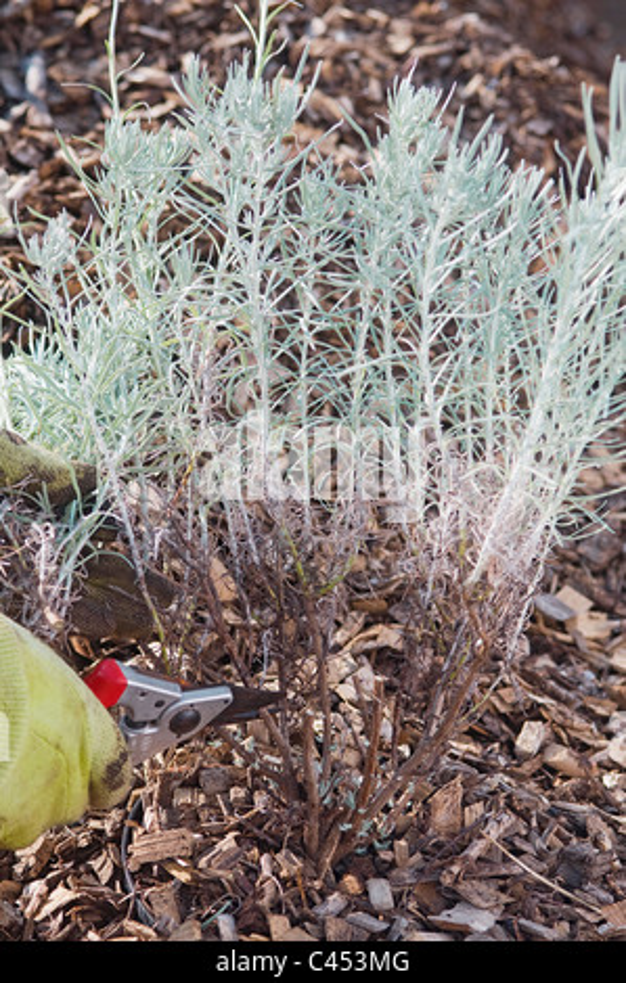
What is the Euclidean distance between the pruning shears located at 168,705 and the wood chip located at 465,919? Use inches.
=> The pruning shears located at 168,705 and the wood chip located at 465,919 are 9.6 inches apart.
how long is the thing, the wood chip located at 465,919
Use inches.
=> Judging from the image, the wood chip located at 465,919 is about 1.6 inches long.
Would you mind estimating how wide the wood chip located at 465,919 is? Use inches.
=> To grasp the wood chip located at 465,919, the gripper must open about 0.8 inches.
